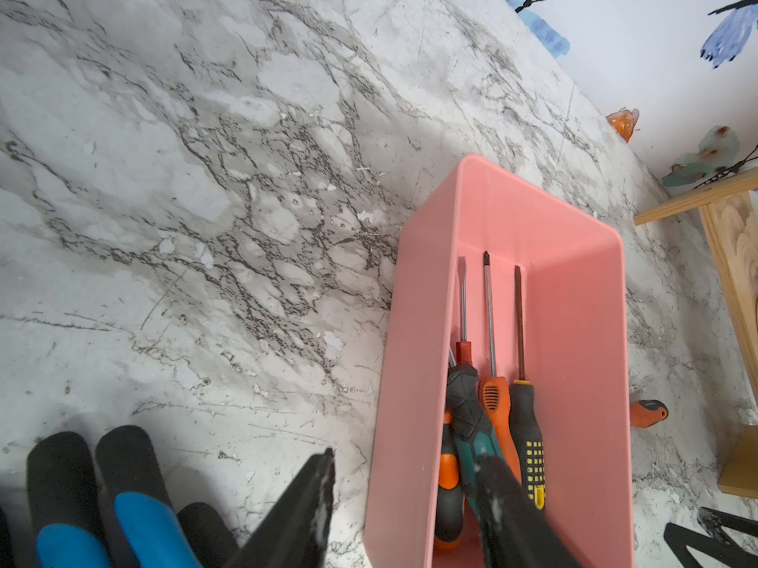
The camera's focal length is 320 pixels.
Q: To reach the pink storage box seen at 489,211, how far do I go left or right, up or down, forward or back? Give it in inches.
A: right: 2.4 / up: 1.3 / forward: 6.3
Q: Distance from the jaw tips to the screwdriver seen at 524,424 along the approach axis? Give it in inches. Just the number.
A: 4.3
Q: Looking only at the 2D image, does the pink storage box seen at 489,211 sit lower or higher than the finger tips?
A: higher
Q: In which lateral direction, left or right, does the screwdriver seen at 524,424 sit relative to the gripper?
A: right
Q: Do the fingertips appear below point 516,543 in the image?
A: no
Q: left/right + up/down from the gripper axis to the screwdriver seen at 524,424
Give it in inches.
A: right: 3.6 / down: 4.2
